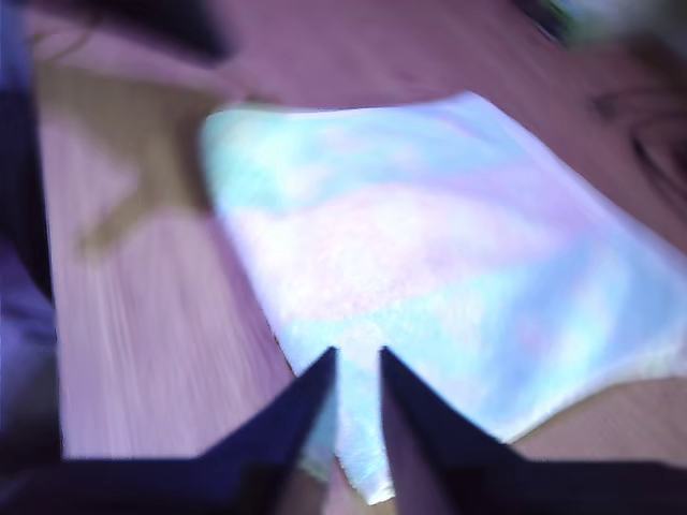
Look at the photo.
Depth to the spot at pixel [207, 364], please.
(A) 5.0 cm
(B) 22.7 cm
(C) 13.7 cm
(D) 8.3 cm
B
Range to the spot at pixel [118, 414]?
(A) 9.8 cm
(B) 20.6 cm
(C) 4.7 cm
B
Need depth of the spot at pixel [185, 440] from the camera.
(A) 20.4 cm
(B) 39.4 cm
A
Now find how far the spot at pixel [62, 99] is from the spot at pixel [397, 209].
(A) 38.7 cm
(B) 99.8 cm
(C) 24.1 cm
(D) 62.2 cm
C
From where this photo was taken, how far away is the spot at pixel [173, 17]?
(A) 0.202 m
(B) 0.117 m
A
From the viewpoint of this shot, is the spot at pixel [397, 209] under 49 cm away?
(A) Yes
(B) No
A
